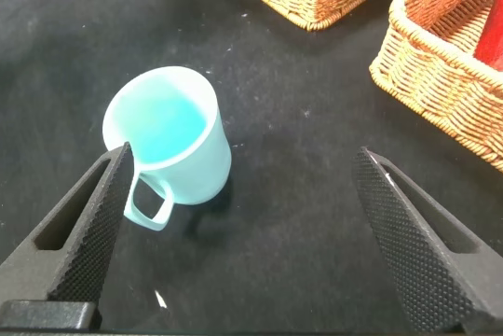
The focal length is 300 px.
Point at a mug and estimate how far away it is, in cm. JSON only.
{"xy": [163, 115], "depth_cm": 24.3}
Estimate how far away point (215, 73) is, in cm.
33.0
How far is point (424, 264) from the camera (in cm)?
8.1
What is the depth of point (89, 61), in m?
0.378
